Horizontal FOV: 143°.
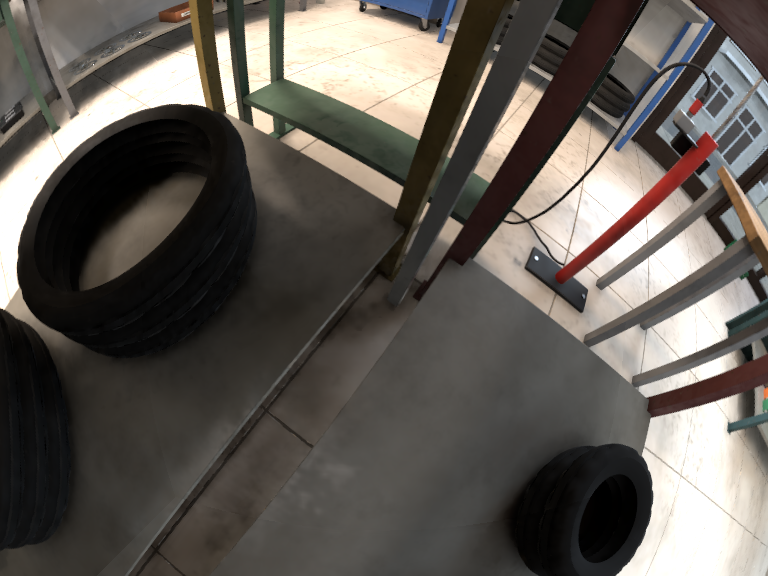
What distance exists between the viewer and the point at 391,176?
60.7 cm

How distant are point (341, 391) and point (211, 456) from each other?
306mm

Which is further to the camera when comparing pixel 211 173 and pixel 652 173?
pixel 652 173

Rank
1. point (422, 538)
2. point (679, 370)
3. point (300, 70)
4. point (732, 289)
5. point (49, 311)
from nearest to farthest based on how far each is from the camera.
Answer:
point (49, 311) < point (422, 538) < point (679, 370) < point (300, 70) < point (732, 289)

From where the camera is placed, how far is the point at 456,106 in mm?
337

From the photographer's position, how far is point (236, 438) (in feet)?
1.708

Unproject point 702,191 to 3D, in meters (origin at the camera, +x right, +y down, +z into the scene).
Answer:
(2.679, -0.812, 1.504)

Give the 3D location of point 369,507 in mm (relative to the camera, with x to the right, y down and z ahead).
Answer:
(-20, 308, 358)

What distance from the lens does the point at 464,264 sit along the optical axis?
0.566m

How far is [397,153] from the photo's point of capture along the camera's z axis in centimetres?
63.1

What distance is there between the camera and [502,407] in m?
0.456

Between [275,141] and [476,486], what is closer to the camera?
[476,486]

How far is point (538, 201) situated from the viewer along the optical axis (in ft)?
3.271

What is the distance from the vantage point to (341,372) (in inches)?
24.58

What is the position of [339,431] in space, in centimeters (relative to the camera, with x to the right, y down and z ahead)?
(-6.3, 20.3, 40.1)

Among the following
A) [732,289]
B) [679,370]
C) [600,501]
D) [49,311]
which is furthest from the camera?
[732,289]

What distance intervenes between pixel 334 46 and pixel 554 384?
1838 mm

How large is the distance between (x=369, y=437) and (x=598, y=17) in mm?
576

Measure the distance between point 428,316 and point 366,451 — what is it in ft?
0.775

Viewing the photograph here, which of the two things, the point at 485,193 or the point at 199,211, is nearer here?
the point at 199,211

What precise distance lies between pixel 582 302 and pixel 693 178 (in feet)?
7.470

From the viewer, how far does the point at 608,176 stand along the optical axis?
1.259 meters

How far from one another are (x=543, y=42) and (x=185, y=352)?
225.0cm
